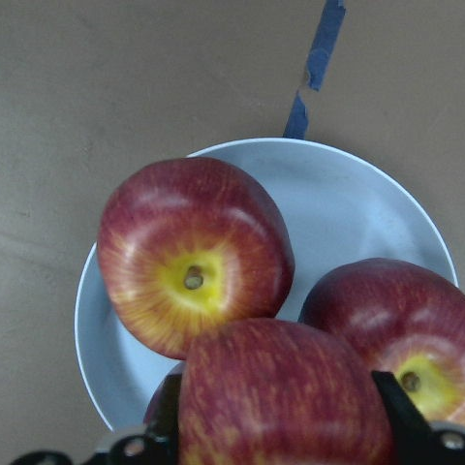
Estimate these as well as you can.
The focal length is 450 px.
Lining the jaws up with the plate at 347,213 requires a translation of 1.5 inches right and 2.5 inches up.
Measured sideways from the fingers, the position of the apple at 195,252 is 1.2 inches left.
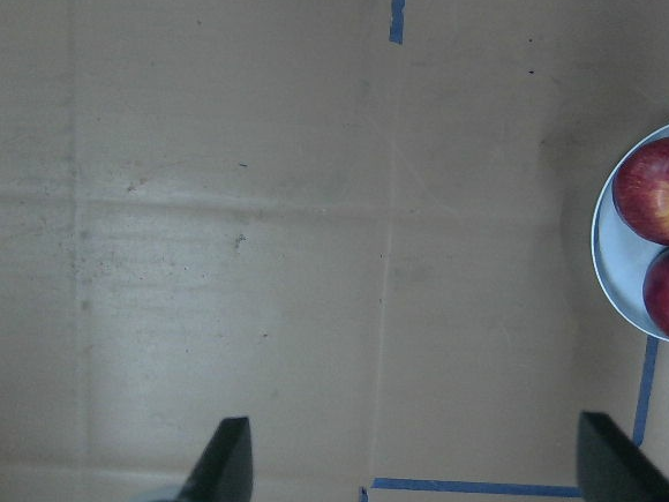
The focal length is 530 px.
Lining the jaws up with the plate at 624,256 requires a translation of 7.7 inches right and 0.5 inches up.
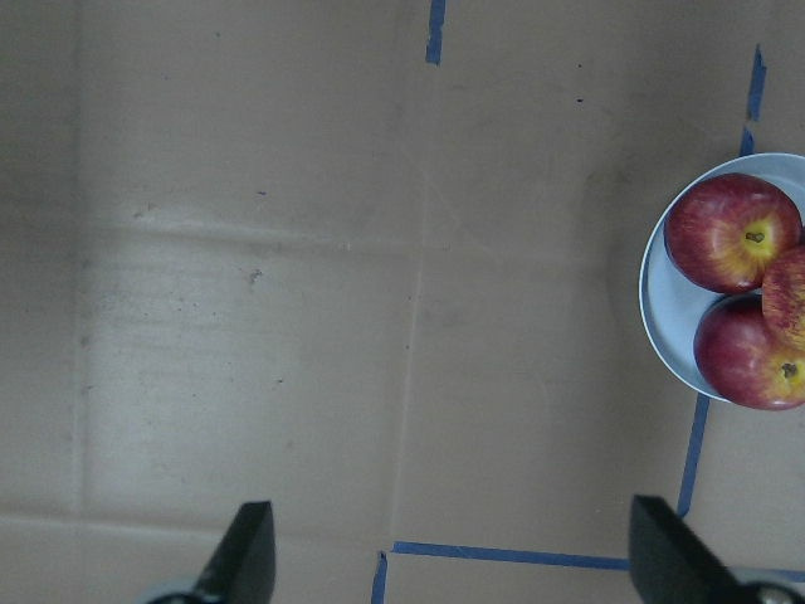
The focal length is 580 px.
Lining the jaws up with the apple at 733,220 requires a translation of 7.7 inches right and 3.6 inches up.
